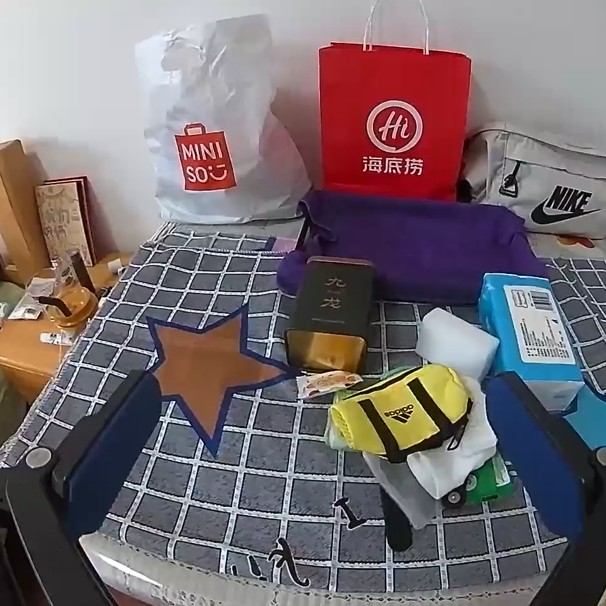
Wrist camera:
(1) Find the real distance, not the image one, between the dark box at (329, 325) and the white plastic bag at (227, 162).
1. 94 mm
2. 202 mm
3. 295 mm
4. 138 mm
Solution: 3.
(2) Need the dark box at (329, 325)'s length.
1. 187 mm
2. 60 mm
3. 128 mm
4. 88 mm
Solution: 3.
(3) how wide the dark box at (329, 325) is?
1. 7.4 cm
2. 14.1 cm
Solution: 1.
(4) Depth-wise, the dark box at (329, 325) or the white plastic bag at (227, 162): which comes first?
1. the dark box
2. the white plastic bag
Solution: 1.
